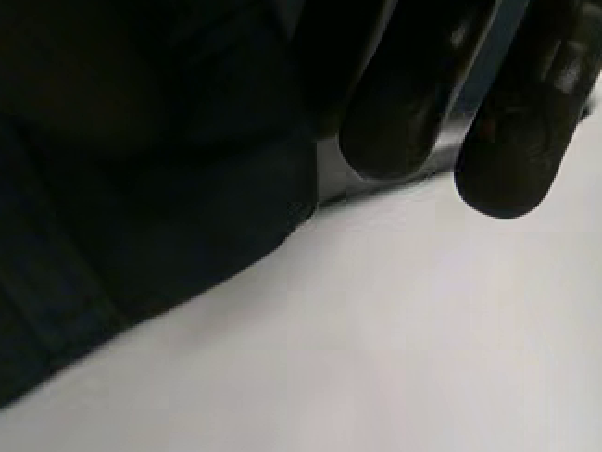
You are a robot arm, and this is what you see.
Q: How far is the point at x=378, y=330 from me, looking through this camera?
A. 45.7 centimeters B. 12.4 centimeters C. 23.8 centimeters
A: C.
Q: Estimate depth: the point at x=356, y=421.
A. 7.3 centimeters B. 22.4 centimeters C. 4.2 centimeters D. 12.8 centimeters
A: B.
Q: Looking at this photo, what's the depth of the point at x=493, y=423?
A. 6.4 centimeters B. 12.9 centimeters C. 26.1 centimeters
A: C.
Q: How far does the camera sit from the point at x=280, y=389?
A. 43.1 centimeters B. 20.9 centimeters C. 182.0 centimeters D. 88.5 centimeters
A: B.
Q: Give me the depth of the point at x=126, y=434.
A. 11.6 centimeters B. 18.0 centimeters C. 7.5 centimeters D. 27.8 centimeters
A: B.
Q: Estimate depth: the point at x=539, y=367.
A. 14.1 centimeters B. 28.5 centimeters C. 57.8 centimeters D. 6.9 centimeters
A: B.
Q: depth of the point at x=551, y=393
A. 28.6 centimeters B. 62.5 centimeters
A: A.
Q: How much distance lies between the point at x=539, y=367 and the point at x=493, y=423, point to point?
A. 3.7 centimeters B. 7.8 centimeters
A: A.
